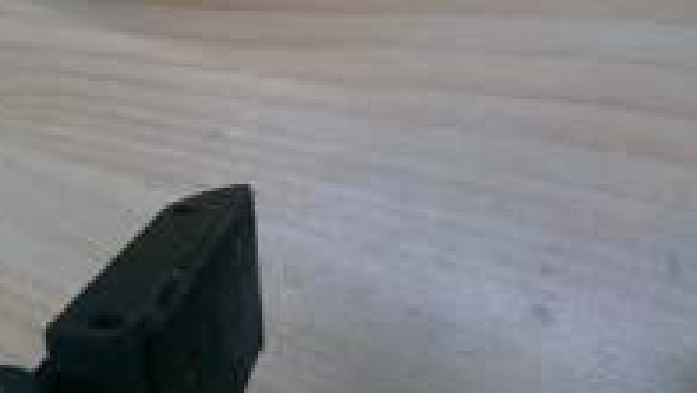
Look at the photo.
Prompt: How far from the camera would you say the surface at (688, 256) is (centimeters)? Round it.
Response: Depth: 12 cm.

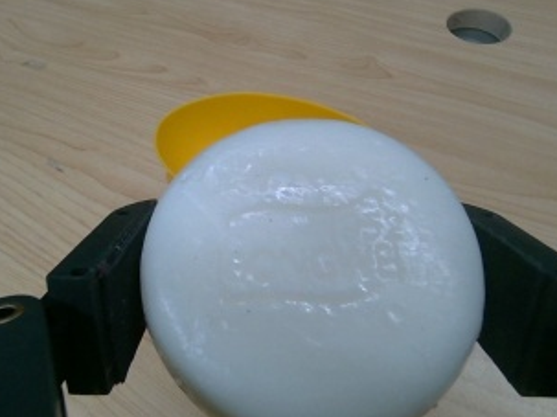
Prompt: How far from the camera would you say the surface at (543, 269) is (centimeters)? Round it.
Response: Depth: 7 cm.

